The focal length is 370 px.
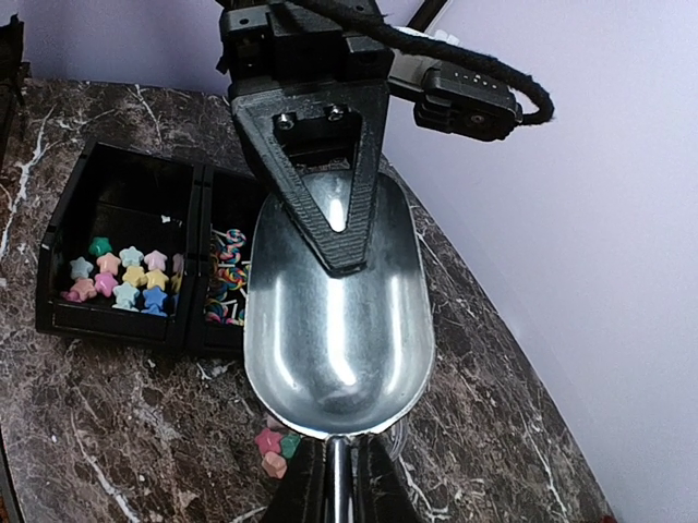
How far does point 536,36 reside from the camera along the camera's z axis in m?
0.55

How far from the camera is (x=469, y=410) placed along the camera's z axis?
0.44 meters

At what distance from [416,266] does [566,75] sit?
0.64 metres

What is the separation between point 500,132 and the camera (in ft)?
0.59

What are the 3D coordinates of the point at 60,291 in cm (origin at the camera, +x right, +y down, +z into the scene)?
(-22.6, 2.4, 24.5)

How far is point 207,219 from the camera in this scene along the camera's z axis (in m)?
0.30

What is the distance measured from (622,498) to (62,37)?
1255 millimetres

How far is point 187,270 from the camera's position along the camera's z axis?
0.863 feet

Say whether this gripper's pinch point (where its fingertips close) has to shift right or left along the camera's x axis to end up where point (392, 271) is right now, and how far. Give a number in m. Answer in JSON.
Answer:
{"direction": "right", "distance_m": 0.018}

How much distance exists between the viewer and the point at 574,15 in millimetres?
483

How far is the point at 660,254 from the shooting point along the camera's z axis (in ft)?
1.44

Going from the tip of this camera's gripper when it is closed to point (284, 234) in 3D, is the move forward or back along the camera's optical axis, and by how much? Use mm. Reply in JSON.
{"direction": "forward", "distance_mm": 44}

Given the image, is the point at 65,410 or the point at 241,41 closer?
the point at 241,41

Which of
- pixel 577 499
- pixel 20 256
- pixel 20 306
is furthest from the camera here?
pixel 577 499

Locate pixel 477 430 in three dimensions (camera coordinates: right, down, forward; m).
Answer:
(0.175, 0.214, 0.418)

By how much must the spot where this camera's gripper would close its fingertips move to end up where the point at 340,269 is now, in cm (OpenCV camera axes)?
(0.0, -4.9, 3.7)

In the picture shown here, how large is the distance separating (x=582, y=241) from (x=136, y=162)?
65.1 centimetres

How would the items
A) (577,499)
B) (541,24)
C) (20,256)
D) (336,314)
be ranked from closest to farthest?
1. (336,314)
2. (20,256)
3. (577,499)
4. (541,24)

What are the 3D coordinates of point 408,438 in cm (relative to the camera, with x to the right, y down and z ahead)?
(7.4, 18.7, 36.2)

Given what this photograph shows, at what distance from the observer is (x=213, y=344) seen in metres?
0.28

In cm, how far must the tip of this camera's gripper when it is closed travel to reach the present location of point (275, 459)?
20.3

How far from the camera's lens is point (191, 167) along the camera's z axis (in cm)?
33.6

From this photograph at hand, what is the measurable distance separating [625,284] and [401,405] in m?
0.60

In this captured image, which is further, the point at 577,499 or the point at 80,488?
the point at 577,499

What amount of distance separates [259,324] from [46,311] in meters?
0.21

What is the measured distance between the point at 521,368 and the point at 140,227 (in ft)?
1.96
